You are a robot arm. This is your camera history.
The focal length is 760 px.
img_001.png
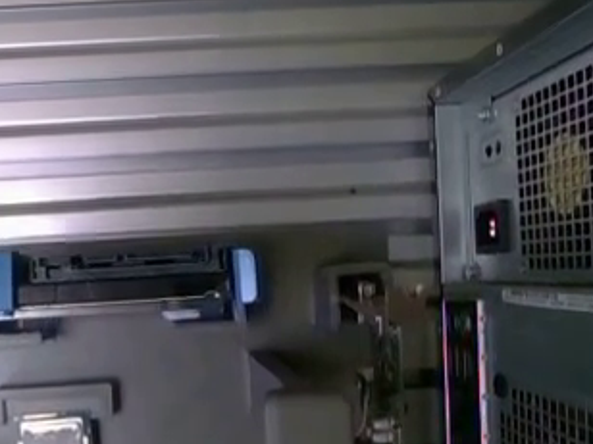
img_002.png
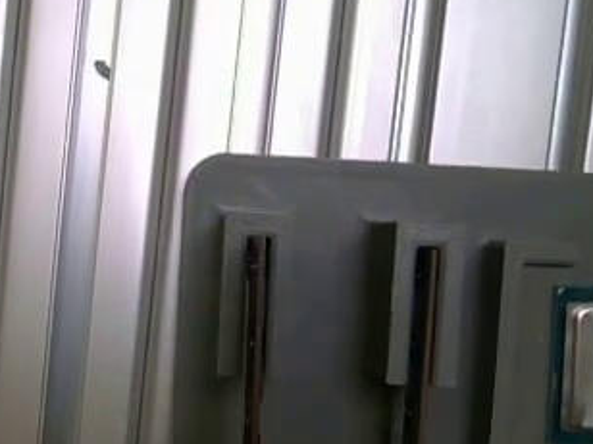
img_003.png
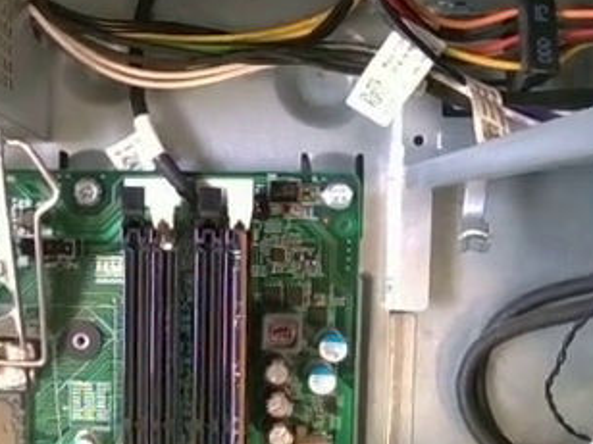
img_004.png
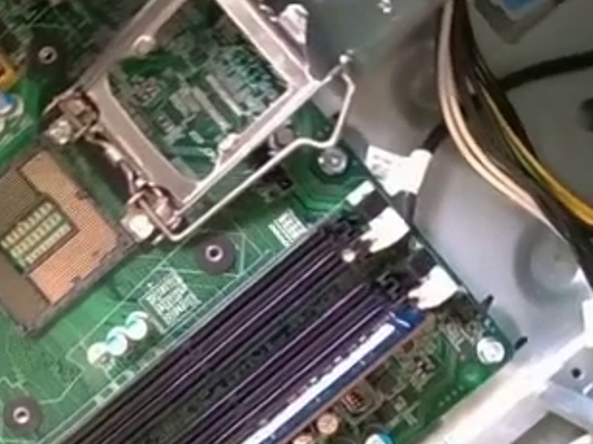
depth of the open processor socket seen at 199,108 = 22 cm
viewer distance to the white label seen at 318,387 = 20 cm
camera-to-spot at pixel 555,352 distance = 24 cm
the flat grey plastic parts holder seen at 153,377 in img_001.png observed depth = 37 cm
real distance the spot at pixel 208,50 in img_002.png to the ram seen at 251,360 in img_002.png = 8 cm
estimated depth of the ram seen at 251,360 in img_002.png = 17 cm
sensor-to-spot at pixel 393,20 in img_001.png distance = 41 cm
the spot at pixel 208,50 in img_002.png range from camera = 19 cm
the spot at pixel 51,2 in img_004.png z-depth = 21 cm
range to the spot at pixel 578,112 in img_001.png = 30 cm
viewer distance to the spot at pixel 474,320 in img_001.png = 36 cm
